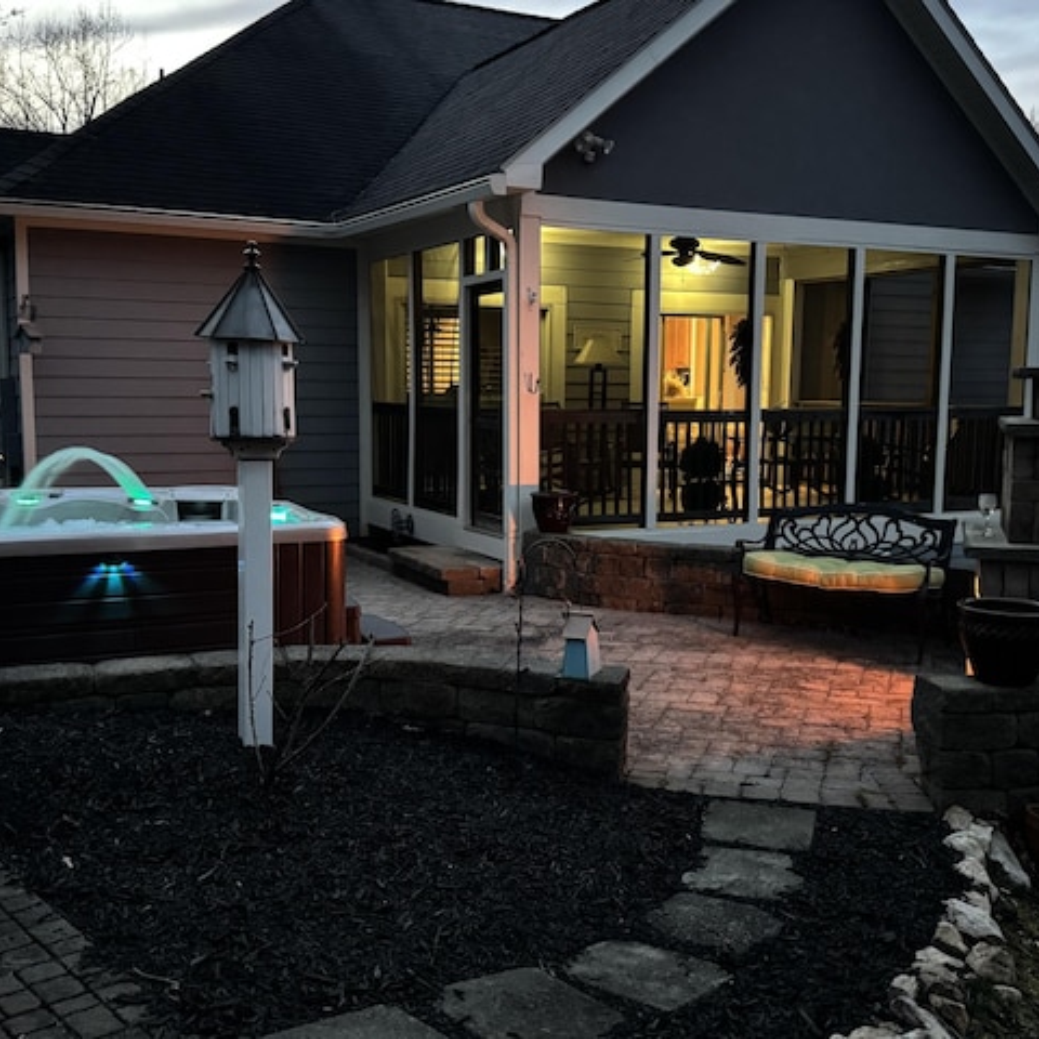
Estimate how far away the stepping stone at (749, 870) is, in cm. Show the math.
Edges: (685, 872), (800, 886)
Real span ~ 36.9 cm
Span in the image = sqrt((800 - 685)**2 + (886 - 872)**2) = 116 px
Focal length ~ 1170 px
Depth = focal length * real span / span in the image = 1170 * 36.9 / 116 = 372.2 cm
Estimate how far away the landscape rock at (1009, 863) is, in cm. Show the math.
Edges: (992, 831), (1028, 891)
Real span ~ 24.6 cm
Span in the image = sqrt((1028 - 992)**2 + (891 - 831)**2) = 70 px
Depth = focal length * real span / span in the image = 1170 * 24.6 / 70 = 411.2 cm
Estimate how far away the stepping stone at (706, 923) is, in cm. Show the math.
Edges: (653, 910), (774, 936)
Real span ~ 35.3 cm
Span in the image = sqrt((774 - 653)**2 + (936 - 910)**2) = 124 px
Depth = focal length * real span / span in the image = 1170 * 35.3 / 124 = 333.1 cm
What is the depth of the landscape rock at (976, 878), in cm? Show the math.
Edges: (959, 860), (997, 894)
Real span ~ 16.7 cm
Span in the image = sqrt((997 - 959)**2 + (894 - 860)**2) = 51 px
Depth = focal length * real span / span in the image = 1170 * 16.7 / 51 = 383.1 cm
